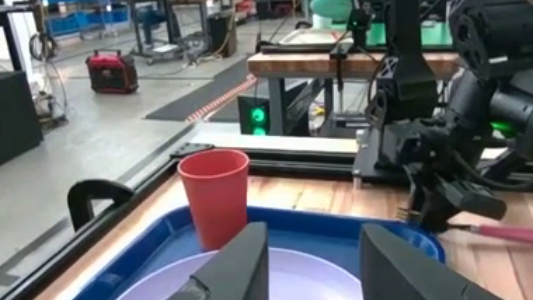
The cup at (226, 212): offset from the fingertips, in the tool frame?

Left: 7.5 centimetres / down: 16.6 centimetres / forward: 36.6 centimetres

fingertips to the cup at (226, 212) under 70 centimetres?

Yes

